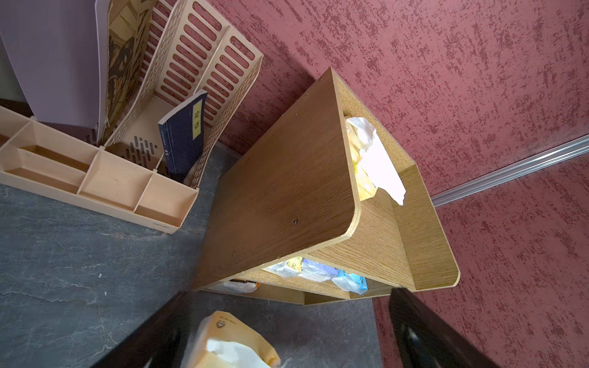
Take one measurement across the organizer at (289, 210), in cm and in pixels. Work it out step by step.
True size: about 47.2 cm
Opposite edges: (266, 298), (411, 158)
Size in the image = sqrt((411 - 266)^2 + (298 - 158)^2) = 202 px
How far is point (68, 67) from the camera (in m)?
0.284
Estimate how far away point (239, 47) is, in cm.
45.0
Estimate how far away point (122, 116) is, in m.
0.432
